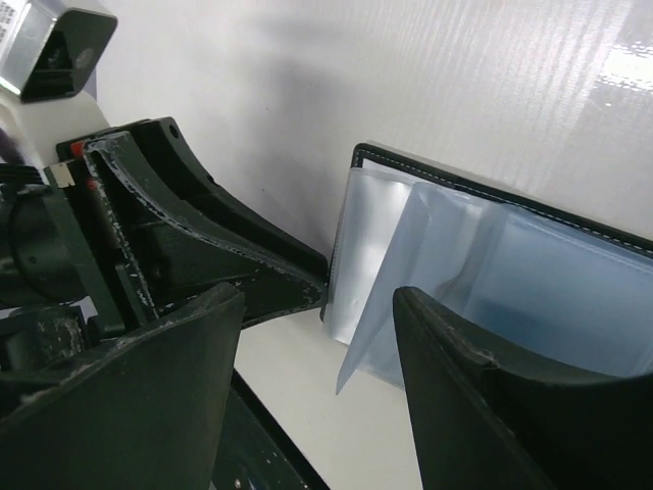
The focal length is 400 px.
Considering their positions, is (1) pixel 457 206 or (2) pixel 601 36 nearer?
(2) pixel 601 36

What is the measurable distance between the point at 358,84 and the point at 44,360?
34.5cm

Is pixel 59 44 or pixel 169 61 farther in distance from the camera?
pixel 169 61

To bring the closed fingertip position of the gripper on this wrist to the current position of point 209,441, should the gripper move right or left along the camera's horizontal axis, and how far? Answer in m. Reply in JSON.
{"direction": "left", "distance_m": 0.029}

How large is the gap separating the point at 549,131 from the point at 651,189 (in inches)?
1.38

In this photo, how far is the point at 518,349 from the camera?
8.4 cm

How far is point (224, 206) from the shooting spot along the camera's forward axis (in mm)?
204

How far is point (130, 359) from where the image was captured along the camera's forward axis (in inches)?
2.87

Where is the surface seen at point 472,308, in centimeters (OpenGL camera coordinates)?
(5.8, -2.6, -15.4)

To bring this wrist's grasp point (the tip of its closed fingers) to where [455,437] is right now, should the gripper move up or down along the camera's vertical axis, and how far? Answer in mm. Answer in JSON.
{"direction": "down", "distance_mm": 22}

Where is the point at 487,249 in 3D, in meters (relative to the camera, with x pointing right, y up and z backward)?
(0.060, -0.003, -0.148)

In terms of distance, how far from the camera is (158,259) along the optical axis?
17.9 cm

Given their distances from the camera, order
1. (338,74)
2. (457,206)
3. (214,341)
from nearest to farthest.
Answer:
(214,341) < (457,206) < (338,74)

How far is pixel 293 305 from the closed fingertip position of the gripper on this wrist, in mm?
54

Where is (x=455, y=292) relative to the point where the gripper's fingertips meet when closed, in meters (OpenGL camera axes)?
(0.055, -0.001, -0.010)

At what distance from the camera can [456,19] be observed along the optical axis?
154mm

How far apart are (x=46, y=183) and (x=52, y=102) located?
0.128ft

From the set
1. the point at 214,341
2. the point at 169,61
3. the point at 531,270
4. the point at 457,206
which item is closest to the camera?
the point at 214,341

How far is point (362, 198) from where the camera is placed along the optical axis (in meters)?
0.196

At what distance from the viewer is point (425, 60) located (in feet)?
0.544

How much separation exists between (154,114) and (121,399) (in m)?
0.367

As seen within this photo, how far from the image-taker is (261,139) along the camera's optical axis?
0.256 metres

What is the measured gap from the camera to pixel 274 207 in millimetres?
256

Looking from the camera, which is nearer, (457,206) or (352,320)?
(457,206)

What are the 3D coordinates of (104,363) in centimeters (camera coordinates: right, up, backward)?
(-3.8, -2.1, -6.9)

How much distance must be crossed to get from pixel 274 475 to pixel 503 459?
0.286 metres

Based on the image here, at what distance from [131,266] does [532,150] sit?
16.2 cm
